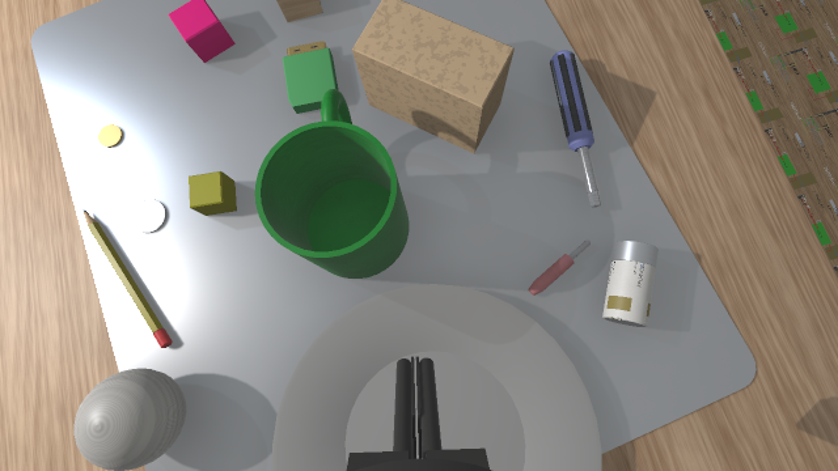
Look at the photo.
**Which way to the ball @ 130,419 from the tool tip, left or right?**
The side of the gripper that the ball @ 130,419 is on is the left.

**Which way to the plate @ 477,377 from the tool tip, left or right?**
The side of the gripper that the plate @ 477,377 is on is the right.

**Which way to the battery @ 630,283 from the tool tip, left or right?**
The side of the gripper that the battery @ 630,283 is on is the right.

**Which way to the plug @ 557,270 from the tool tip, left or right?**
The side of the gripper that the plug @ 557,270 is on is the right.

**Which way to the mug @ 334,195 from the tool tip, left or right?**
The side of the gripper that the mug @ 334,195 is on is the left.

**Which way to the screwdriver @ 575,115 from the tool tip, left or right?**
The side of the gripper that the screwdriver @ 575,115 is on is the right.

